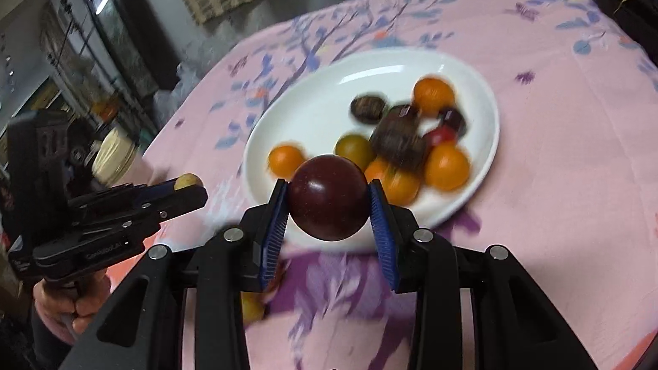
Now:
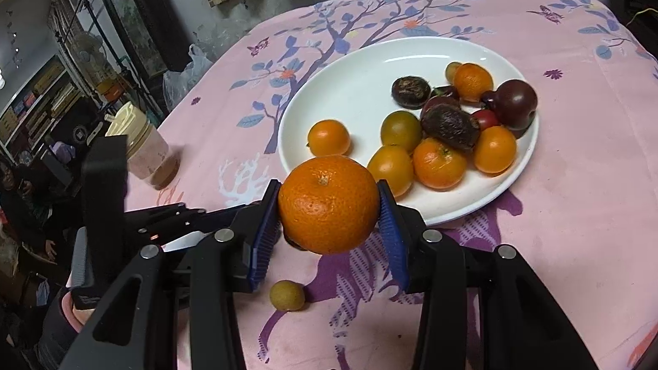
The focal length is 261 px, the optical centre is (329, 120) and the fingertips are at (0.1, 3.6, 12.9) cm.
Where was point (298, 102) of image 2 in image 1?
[263, 125]
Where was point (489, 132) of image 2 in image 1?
[440, 149]
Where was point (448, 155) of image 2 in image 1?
[397, 175]
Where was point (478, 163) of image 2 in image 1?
[430, 181]
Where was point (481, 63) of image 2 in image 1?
[446, 72]
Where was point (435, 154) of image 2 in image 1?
[383, 174]
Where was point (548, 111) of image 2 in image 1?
[517, 117]
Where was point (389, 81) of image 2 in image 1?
[351, 99]
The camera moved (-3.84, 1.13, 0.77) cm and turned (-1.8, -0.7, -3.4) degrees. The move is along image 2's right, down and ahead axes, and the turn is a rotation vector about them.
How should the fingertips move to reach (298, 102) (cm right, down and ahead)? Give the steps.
Same point in image 1: (263, 125)
Lens distortion: small
Without the rotation = (263, 125) rotated by (1.8, 0.7, 3.4) degrees = (266, 113)
Shift in x = 266 - 298 = -32 px
Pixels from centre = 266 - 329 = -63 px
Depth = (focal length * move right - pixels from centre * move ahead) / shift = (261 * (-3.84) - (-63) * 0.77) / (-32) = (-1002.24 - (-48.51)) / (-32) = -953.73 / (-32) = 29.8 cm
Right of the camera = (x - centre x) * depth / focal length = (298 - 329) * 29.8 / 261 = -3.5 cm
Down from the camera = (y - centre y) * depth / focal length = (102 - 120) * 29.8 / 261 = -2.1 cm
From the fingertips = (right, down, depth) - fingertips = (-3.5, -2.1, 29.8) - (0.1, 3.6, 12.9) = (-3.6, -5.7, 16.9) cm
Between the fingers? no
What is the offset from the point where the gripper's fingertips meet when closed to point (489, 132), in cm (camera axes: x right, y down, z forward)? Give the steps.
Same point in image 1: (440, 149)
Lens distortion: too large to triangulate
Depth by eye: about 16.5 cm
Right of the camera: about 11.8 cm
Down from the camera: about 0.8 cm
From the fingertips = (right, down, depth) - fingertips = (11.8, 0.8, 16.5) - (0.1, 3.6, 12.9) = (11.7, -2.8, 3.6) cm
Between the fingers? no
